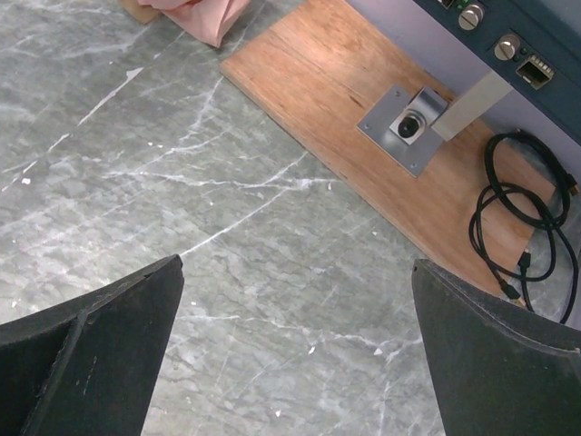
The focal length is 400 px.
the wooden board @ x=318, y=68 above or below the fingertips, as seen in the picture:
above
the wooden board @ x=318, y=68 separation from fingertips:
41.7cm
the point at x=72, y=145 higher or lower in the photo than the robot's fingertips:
higher
